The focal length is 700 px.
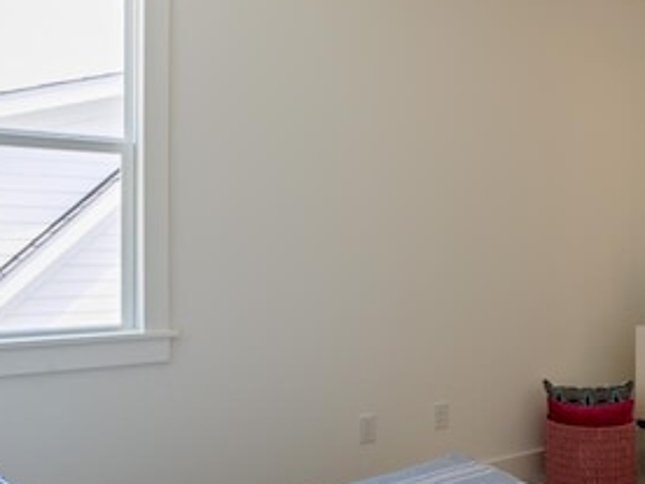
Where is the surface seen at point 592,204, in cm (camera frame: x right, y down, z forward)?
(147, -20, 359)

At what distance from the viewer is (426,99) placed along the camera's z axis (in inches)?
124

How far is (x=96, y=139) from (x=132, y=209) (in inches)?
10.6

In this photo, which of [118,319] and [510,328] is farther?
[510,328]

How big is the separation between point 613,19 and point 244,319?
8.47 ft

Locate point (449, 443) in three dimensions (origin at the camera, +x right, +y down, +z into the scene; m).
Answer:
(0.61, 0.95, 3.21)

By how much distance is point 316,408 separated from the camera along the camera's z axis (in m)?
2.94

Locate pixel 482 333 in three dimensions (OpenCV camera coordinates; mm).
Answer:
(786, 443, 3294)

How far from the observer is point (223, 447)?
2774 mm

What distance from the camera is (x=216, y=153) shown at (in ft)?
9.06

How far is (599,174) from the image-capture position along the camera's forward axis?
3.61 metres

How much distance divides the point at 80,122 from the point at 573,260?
2385mm

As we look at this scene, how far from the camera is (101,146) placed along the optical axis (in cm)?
268

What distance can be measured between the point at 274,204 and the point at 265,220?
0.25 feet

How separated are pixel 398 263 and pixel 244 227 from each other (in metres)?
0.71

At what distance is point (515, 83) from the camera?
11.1 feet

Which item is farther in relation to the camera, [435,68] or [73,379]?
[435,68]

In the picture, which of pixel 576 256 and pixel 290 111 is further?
pixel 576 256

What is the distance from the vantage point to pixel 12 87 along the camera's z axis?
102 inches

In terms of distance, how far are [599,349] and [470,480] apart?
1.99 metres

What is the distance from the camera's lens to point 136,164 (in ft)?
8.84
